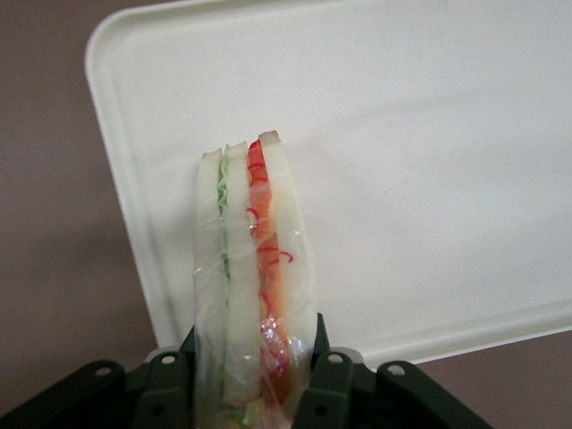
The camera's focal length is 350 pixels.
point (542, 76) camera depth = 24 cm
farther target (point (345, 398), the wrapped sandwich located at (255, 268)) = the wrapped sandwich located at (255, 268)
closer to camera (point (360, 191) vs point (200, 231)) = point (200, 231)
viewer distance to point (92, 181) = 23 cm
